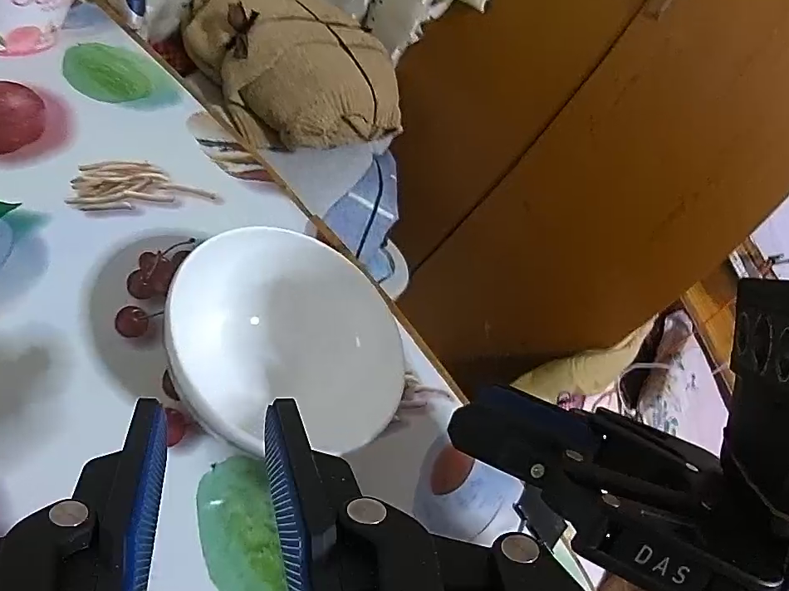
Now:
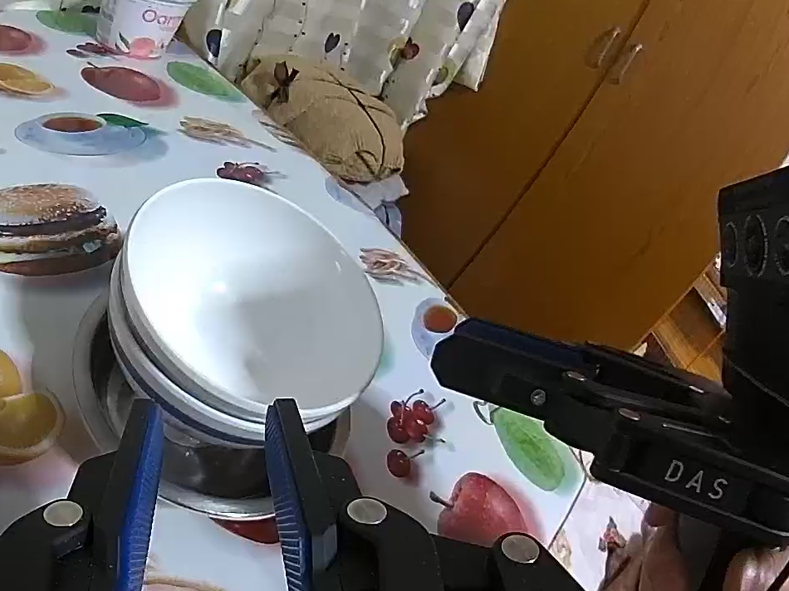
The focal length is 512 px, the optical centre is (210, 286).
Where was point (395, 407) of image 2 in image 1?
out of view
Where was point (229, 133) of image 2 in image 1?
[149, 181]
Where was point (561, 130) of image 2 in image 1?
[585, 67]
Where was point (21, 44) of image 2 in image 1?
out of view
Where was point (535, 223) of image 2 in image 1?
[551, 172]
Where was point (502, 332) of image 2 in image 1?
moved
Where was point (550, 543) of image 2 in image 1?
out of view
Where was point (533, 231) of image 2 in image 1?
[549, 180]
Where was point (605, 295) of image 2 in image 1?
[627, 259]
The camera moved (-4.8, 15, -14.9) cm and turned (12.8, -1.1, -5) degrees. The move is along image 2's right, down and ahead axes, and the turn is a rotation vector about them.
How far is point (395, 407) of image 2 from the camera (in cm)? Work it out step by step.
Same point in image 1: out of view, so can't triangulate
Depth by eye ≈ 30.0 cm
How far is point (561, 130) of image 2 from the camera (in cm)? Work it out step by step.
Same point in image 1: (585, 67)
Lens distortion: too large to triangulate
Depth by eye ≈ 81.1 cm
